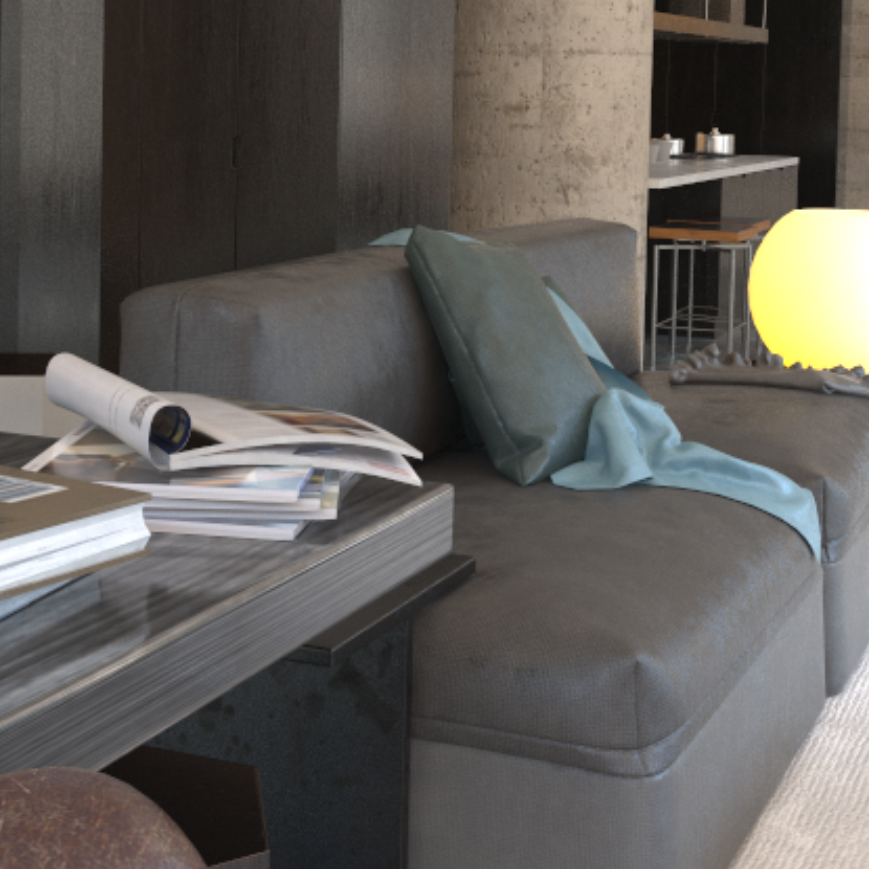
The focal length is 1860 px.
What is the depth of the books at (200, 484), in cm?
175.7
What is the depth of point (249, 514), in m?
1.757
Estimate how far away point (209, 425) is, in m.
1.776
